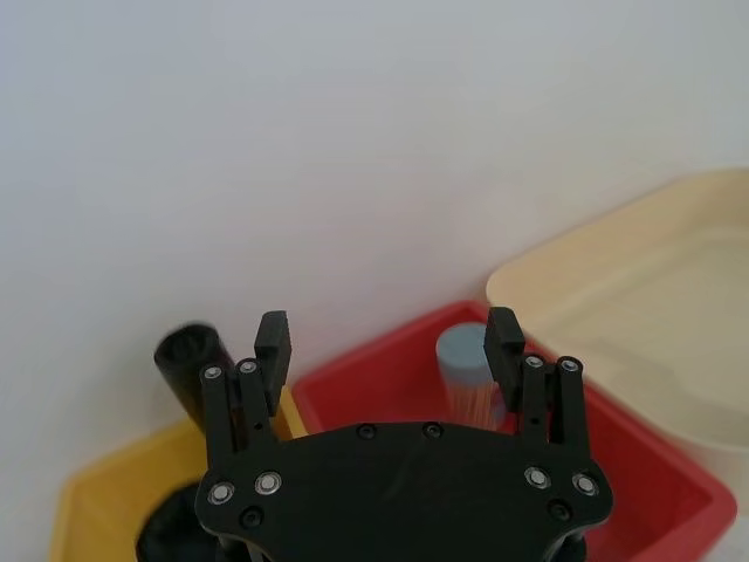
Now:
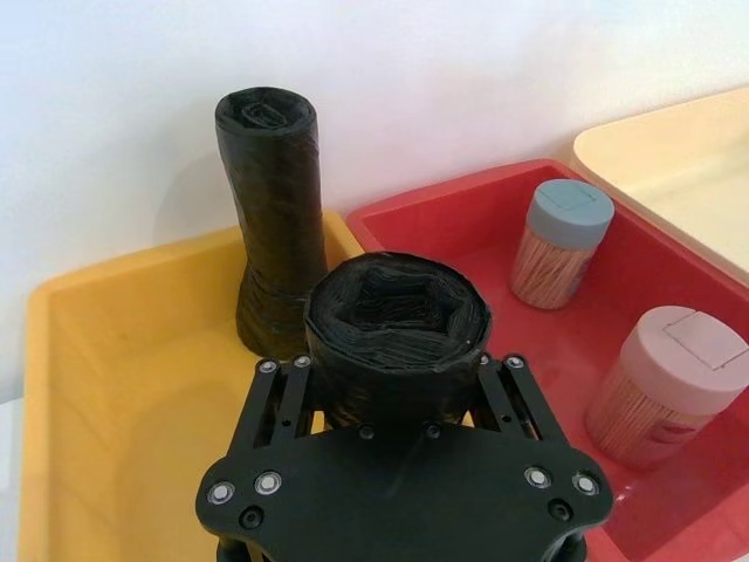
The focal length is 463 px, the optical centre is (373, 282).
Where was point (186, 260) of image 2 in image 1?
[171, 442]
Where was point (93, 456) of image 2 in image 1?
out of view
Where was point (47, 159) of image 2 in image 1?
[61, 396]
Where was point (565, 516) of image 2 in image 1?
on the gripper
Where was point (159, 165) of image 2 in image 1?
[138, 382]
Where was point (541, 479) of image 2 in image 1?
on the gripper
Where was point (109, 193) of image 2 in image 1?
[107, 407]
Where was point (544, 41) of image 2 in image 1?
[428, 219]
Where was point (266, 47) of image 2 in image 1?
[195, 292]
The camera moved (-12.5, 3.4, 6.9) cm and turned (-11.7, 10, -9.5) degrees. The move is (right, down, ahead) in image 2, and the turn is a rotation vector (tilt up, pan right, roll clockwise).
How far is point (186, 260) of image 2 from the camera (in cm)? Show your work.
Match in image 1: (171, 442)
Lens distortion: small
With the camera's turn undone = (171, 442) rotated by (11.7, -10, 9.5) degrees = (59, 309)
Disparity in x = 59 − 186 = -127 px
Pixels from centre = 59 − 373 = -314 px
Depth = (focal length × move right − pixels from centre × move ahead) / disparity = (463 × (-12.5) − (-314) × 6.9) / (-127) = (-5787.5 − (-2166.6)) / (-127) = -3620.9 / (-127) = 28.5 cm
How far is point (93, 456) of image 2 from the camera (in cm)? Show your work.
Match in image 1: out of view, so can't triangulate
Estimated depth ≈ 23.0 cm
